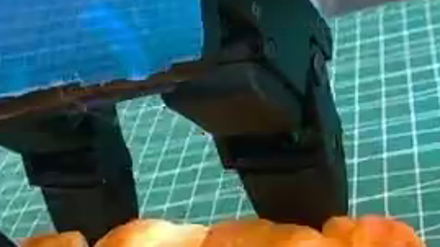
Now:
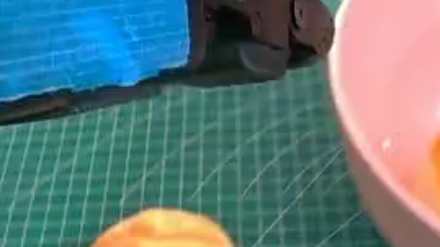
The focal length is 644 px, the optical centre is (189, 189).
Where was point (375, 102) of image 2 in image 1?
out of view
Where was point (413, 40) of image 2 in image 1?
out of view
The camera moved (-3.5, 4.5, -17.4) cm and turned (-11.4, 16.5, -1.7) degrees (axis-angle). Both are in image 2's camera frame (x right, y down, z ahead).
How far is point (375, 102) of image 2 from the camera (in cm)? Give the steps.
Match in image 1: out of view, so can't triangulate
Depth ~ 26.7 cm
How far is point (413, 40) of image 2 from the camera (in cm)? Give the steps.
Match in image 1: out of view, so can't triangulate
Depth ~ 28.2 cm
